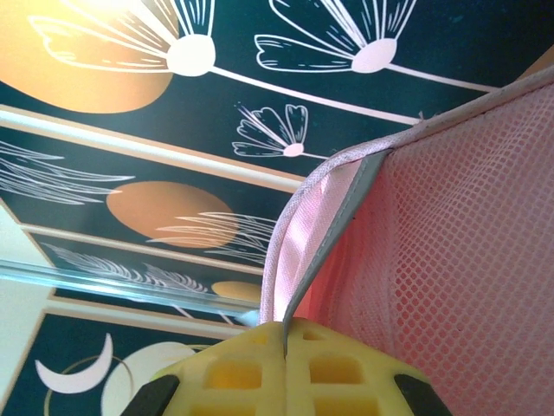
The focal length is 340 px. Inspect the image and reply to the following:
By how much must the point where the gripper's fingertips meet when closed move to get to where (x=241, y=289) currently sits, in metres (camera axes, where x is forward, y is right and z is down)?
(0.814, -0.094, 0.173)

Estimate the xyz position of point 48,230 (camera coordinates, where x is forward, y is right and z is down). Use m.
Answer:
(0.692, -0.466, 0.038)

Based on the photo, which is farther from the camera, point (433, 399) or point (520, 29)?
point (520, 29)

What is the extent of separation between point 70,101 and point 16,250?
610 mm

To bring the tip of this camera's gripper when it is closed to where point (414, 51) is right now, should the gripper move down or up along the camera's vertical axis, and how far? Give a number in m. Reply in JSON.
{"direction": "up", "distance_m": 0.176}

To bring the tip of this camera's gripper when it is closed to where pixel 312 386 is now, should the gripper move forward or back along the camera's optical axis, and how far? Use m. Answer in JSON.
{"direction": "back", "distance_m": 0.034}

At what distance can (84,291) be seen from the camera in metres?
0.908

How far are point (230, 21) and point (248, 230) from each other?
38.2cm

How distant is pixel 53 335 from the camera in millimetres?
842

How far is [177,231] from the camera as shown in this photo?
648 mm

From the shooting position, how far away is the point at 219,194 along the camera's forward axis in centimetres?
52.4

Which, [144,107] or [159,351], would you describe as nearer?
[144,107]

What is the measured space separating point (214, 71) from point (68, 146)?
0.832 feet

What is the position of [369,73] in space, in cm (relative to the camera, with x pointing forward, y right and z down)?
(32.4, 8.8, -13.2)

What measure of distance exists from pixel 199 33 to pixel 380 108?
0.634 ft

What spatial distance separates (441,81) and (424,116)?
4.4cm

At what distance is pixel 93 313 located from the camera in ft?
2.919

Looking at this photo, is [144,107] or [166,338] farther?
[166,338]

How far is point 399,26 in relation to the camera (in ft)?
0.932

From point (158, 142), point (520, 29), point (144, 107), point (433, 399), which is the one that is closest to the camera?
point (433, 399)

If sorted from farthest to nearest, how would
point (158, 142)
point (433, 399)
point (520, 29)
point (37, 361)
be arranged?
point (37, 361) → point (158, 142) → point (520, 29) → point (433, 399)

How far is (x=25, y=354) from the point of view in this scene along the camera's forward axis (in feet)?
2.656

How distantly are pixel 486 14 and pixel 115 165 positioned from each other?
18.10 inches

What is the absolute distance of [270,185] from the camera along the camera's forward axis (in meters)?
0.494

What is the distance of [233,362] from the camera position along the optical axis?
0.071m

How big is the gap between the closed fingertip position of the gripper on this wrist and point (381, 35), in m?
0.286

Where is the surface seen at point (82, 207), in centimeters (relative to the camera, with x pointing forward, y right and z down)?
(59.7, -34.2, -0.7)
